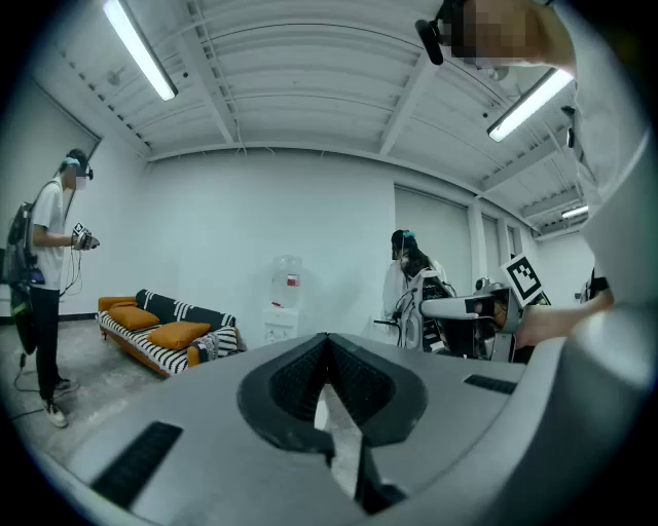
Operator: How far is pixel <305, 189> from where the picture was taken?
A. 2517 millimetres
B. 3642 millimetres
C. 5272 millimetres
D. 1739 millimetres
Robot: D
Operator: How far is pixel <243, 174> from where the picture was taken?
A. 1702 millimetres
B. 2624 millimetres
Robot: A
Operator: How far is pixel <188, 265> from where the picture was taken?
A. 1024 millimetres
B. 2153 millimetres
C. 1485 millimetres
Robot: C
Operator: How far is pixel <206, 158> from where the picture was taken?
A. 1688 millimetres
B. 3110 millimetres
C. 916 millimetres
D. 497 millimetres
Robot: A
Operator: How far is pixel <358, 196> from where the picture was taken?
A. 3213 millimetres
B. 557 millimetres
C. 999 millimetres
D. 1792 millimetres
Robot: D
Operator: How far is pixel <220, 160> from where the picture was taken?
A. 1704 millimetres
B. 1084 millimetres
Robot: A
